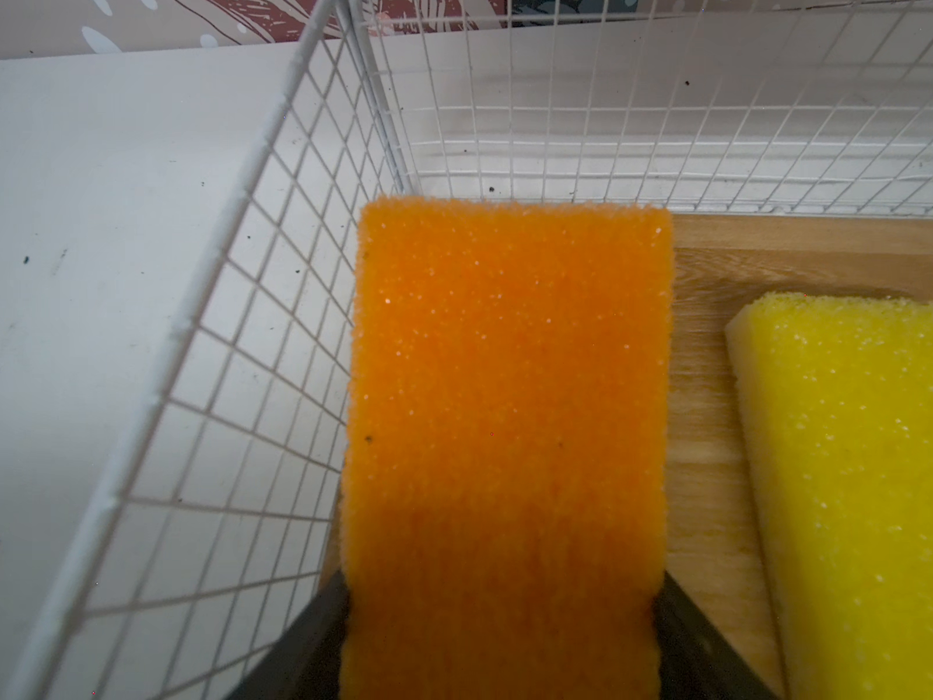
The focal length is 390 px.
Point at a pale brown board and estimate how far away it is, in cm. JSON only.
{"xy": [741, 256], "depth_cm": 14.6}
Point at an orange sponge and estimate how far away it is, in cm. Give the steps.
Position in the image: (504, 501)
Opposite edges: (348, 448), (664, 457)
Span in the image = sqrt((664 - 348)**2 + (457 - 448)**2) = 316 px
Physical span ~ 6.2 cm
Depth = focal length * physical span / span in the image = 390 * 6.2 / 316 = 7.7 cm
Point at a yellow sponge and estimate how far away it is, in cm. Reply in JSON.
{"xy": [901, 426], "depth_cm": 10.0}
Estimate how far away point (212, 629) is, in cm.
11.8
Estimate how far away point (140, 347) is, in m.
0.159
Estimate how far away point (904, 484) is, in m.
0.094
